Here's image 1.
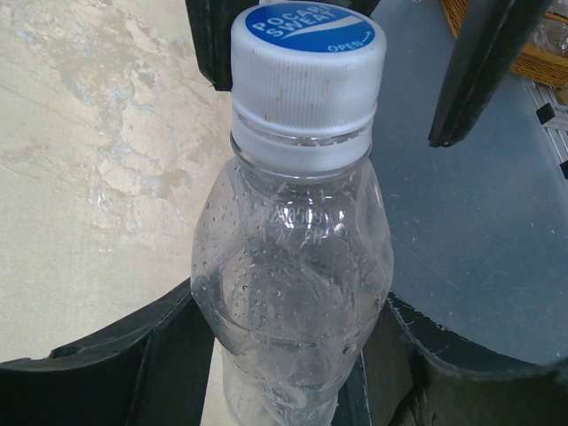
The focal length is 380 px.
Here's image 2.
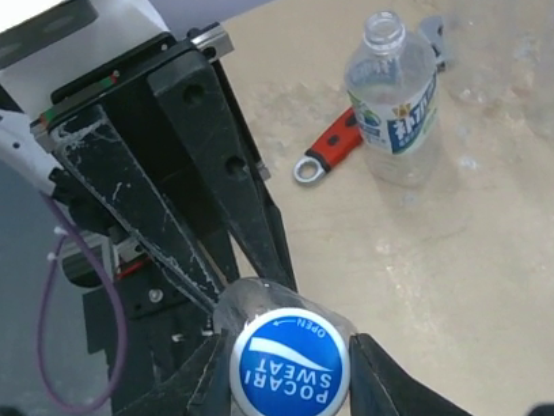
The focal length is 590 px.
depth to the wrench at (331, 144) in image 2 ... 61.8 centimetres.
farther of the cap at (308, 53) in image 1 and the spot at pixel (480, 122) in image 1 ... The spot at pixel (480, 122) in image 1.
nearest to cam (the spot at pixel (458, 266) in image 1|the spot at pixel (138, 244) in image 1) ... The spot at pixel (138, 244) in image 1.
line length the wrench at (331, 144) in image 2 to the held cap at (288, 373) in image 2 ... 50.5 centimetres.
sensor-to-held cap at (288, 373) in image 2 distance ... 12.7 centimetres.
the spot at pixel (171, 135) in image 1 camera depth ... 39.6 centimetres.
